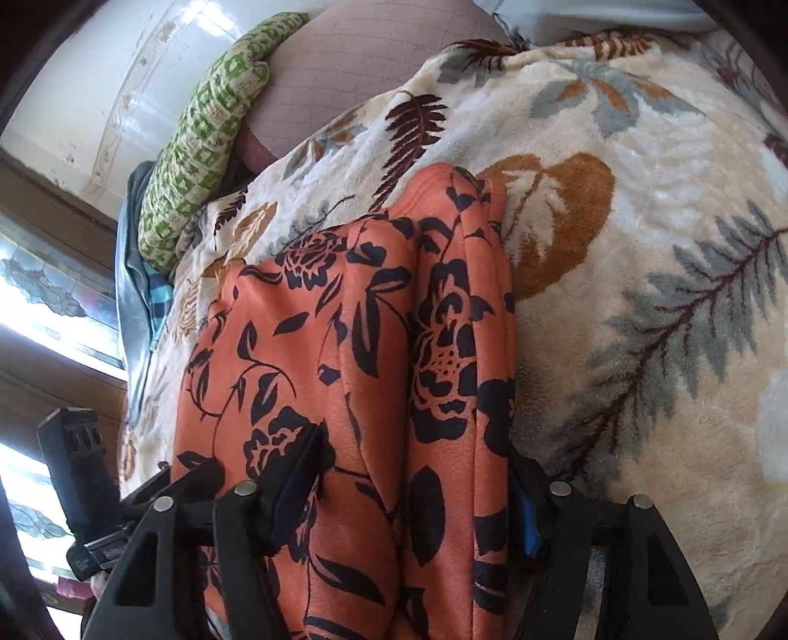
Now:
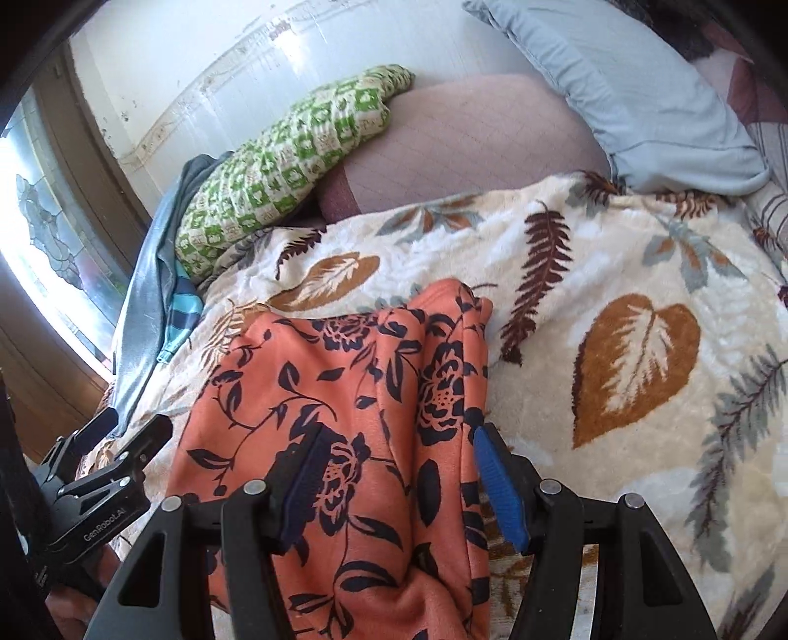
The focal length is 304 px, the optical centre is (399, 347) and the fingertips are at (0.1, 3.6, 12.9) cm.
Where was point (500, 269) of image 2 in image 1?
[357, 178]
